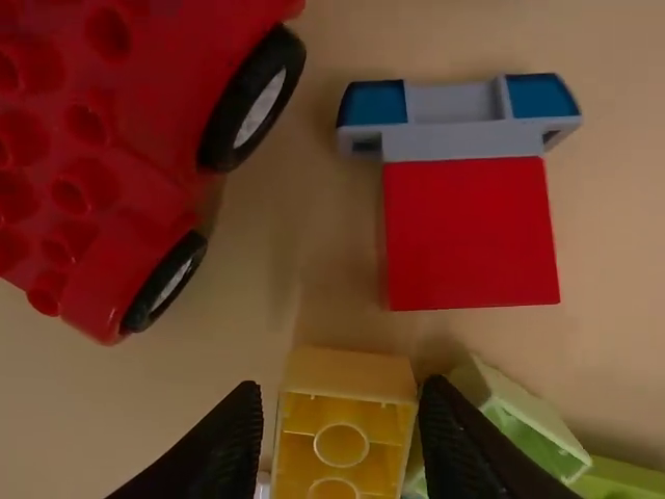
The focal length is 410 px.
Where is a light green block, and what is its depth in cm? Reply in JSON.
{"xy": [525, 421], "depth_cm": 9.1}
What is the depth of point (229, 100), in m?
0.066
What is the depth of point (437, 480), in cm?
8.3
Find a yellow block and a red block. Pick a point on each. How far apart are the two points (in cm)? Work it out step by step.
Yellow block: at (343, 446), depth ≈ 9.8 cm
Red block: at (473, 234), depth ≈ 7.9 cm
Offset in the image plane ≈ 5.6 cm
Depth offset = 9.8 - 7.9 = 1.9 cm
Total distance = sqrt(offset in the image plane^2 + depth offset^2) = sqrt(5.6^2 + 1.9^2) = 5.9 cm
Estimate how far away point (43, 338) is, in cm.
11.8
